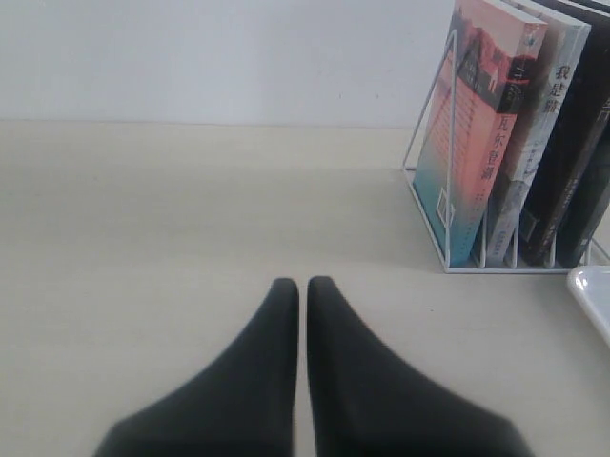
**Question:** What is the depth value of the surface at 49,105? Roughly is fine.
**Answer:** 67 centimetres

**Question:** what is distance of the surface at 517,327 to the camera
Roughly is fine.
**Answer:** 38 centimetres

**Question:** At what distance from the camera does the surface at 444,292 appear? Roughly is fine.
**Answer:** 41 centimetres

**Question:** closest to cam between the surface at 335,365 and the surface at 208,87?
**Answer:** The surface at 335,365

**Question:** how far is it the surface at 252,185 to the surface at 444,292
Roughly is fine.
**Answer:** 25 centimetres

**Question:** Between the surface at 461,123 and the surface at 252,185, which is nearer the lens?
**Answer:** The surface at 461,123

